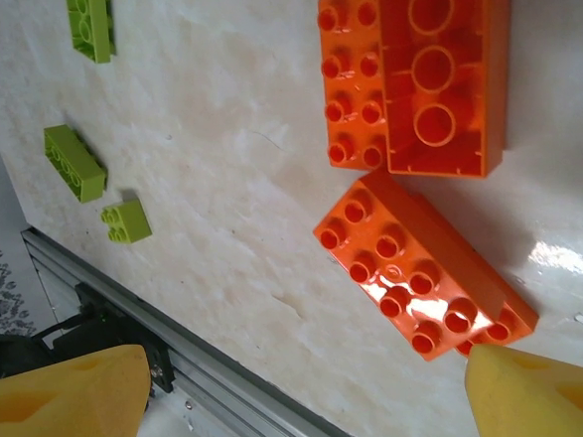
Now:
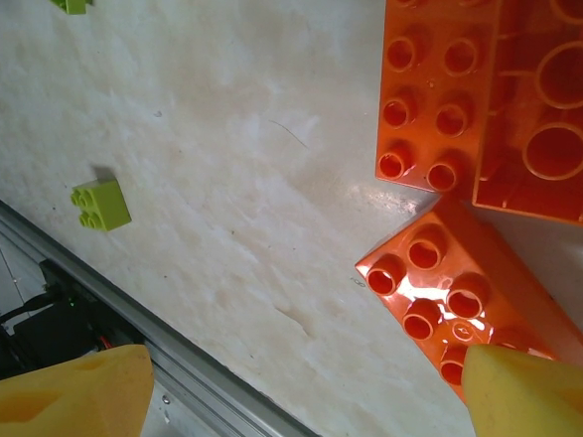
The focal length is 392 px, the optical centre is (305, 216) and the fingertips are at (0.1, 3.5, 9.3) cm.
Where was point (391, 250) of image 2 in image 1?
[335, 214]
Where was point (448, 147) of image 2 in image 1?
[374, 133]
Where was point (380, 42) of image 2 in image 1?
[320, 60]
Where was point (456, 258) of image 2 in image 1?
[379, 214]
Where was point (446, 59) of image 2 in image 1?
[361, 68]
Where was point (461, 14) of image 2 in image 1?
[365, 35]
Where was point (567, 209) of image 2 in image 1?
[450, 166]
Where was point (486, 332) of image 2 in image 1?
[407, 270]
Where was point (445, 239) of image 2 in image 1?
[370, 200]
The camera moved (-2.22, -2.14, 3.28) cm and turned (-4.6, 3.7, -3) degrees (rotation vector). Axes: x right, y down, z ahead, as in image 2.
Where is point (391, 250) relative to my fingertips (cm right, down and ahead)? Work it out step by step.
Same point in image 1: (335, 214)
Lens distortion: small
Without the rotation = (335, 214) rotated by (4.6, -3.7, 3) degrees = (311, 183)
Disparity in x = 311 - 391 = -80 px
Pixels from centre = 311 - 305 = 6 px
Depth = (focal length * move right - pixels from centre * move ahead) / disparity = (392 * (-2.22) - 6 * 3.28) / (-80) = (-870.24 - 19.68) / (-80) = -889.92 / (-80) = 11.1 cm
Right of the camera = (x - centre x) * depth / focal length = (391 - 305) * 11.1 / 392 = 2.4 cm
Down from the camera = (y - centre y) * depth / focal length = (250 - 216) * 11.1 / 392 = 1.0 cm
Offset = (right, down, depth) - fingertips = (2.4, 1.0, 11.1) - (0.1, 3.5, 9.3) = (2.3, -2.5, 1.8) cm
Would the fingertips close on that exact spot? no
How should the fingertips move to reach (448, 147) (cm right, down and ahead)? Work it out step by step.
Same point in image 1: (374, 133)
Lens distortion: small
Without the rotation = (374, 133) rotated by (4.6, -3.7, 3) degrees = (354, 104)
Disparity in x = 354 - 448 = -94 px
Pixels from centre = 354 - 305 = 49 px
Depth = (focal length * move right - pixels from centre * move ahead) / disparity = (392 * (-2.22) - 49 * 3.28) / (-94) = (-870.24 - 160.72) / (-94) = -1030.96 / (-94) = 11.0 cm
Right of the camera = (x - centre x) * depth / focal length = (448 - 305) * 11.0 / 392 = 4.0 cm
Down from the camera = (y - centre y) * depth / focal length = (147 - 216) * 11.0 / 392 = -1.9 cm
Offset = (right, down, depth) - fingertips = (4.0, -1.9, 11.0) - (0.1, 3.5, 9.3) = (3.9, -5.4, 1.7) cm
Would the fingertips close on that exact spot? no
